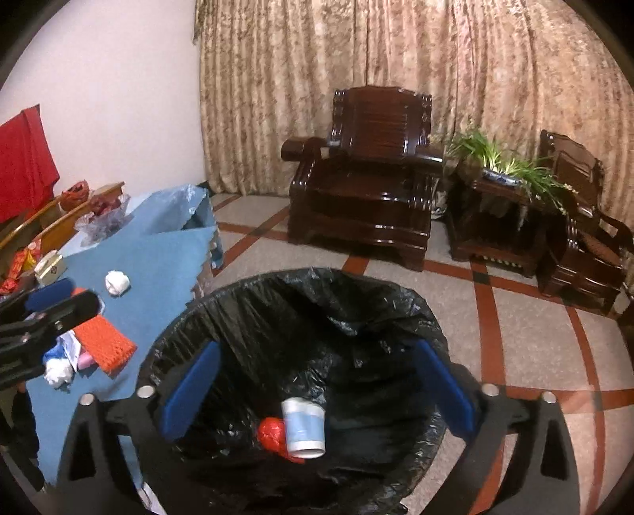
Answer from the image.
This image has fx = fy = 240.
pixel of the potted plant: (503,170)
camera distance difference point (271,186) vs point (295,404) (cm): 196
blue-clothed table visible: Y.
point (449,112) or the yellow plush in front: Not in frame.
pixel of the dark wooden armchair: (365,174)
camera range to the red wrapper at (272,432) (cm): 29
